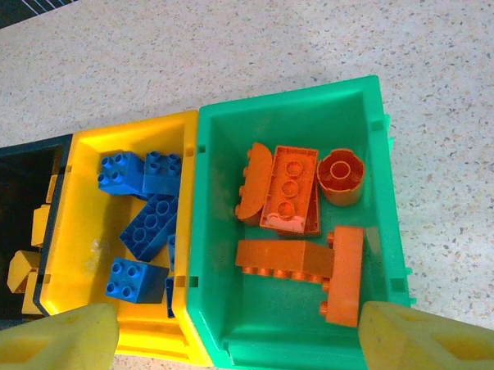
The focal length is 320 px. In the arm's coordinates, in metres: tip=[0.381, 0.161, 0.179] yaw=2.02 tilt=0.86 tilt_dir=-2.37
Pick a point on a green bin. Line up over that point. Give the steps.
Green bin: at (215, 245)
Where the gripper would land: (313, 315)
Error right in the image ≈ -0.052 m
Error up in the image ≈ 0.045 m
Image right, in the arm's axes = (cos(yaw), sin(yaw)) = (cos(2.02), sin(2.02)) = (-0.434, 0.901)
Image up, in the arm's axes = (-sin(yaw), cos(yaw)) = (-0.901, -0.434)
Move = error right × image right + error up × image up = -0.052 × (-0.434, 0.901) + 0.045 × (-0.901, -0.434) = (-0.018, -0.066) m
Target = tip + move = (0.381, 0.161) + (-0.018, -0.066) = (0.363, 0.095) m
Distance to move = √((-0.018)² + (-0.066)²) = 0.068 m
Lined up to begin with (within 0.02 m)? 0.068 ≥ 0.02, so no
